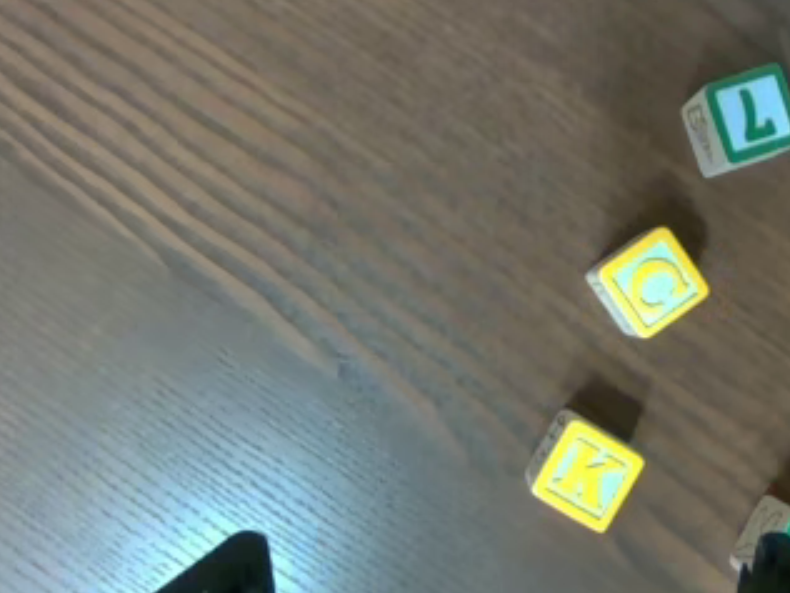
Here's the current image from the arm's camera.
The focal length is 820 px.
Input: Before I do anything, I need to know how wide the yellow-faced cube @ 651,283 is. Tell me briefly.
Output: About 3.3 cm, judging by the image.
